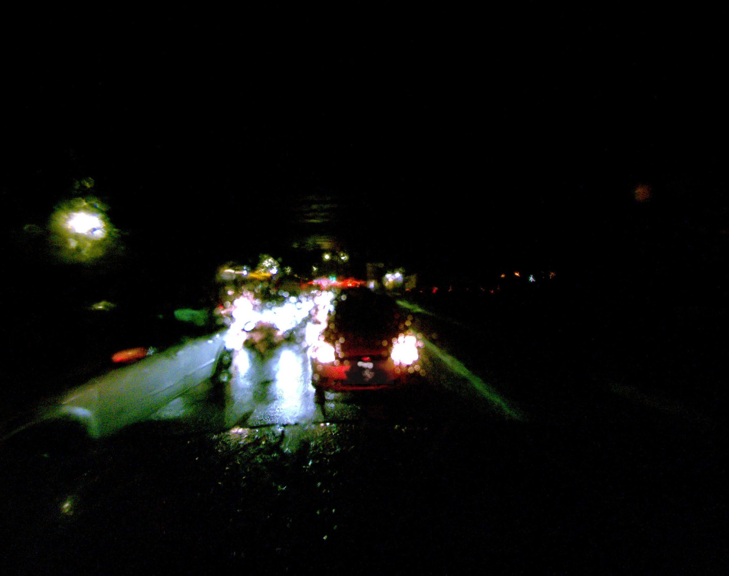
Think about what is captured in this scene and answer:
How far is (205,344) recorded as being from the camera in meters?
3.88

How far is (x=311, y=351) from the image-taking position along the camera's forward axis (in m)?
3.98

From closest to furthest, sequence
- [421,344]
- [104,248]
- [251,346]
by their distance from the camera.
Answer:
[421,344]
[251,346]
[104,248]

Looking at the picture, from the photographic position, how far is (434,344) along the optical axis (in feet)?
22.1

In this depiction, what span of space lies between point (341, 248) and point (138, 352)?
20.2 m

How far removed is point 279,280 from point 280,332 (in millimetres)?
9769

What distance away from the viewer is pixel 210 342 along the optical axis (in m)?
4.02

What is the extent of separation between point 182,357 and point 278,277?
47.2ft

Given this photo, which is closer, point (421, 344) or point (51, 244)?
point (421, 344)

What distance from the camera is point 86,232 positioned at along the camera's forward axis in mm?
11013

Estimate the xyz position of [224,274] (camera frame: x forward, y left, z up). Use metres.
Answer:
(22.16, 12.24, 1.42)

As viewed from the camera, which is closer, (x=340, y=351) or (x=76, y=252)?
(x=340, y=351)

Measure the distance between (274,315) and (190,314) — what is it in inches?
168

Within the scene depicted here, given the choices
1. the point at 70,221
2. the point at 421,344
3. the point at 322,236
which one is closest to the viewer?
the point at 421,344

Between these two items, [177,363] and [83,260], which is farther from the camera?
[83,260]

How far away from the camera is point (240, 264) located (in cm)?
2542

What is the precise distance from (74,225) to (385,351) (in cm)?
1467

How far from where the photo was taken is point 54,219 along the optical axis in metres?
9.88

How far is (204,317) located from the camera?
4.20 m

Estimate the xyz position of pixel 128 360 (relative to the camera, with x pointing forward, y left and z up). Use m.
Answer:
(2.67, 2.48, -0.73)

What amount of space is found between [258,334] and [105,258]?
9918 millimetres

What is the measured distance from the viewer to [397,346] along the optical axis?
3748mm

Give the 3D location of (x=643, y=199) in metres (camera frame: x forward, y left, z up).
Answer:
(2.74, -2.97, 0.98)
